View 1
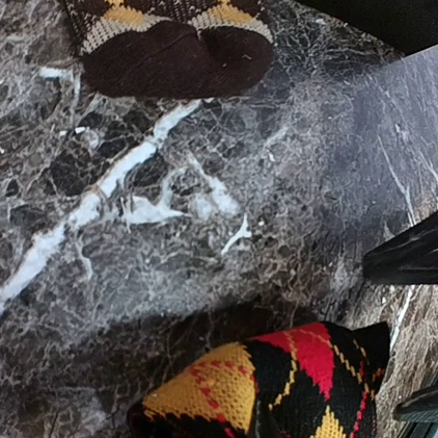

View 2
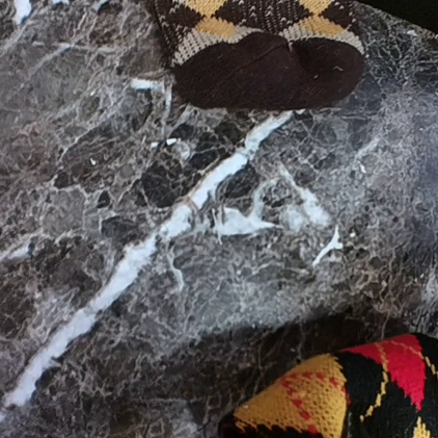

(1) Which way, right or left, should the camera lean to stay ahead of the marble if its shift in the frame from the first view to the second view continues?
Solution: right
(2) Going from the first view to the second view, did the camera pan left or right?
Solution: left
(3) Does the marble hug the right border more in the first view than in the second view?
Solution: no
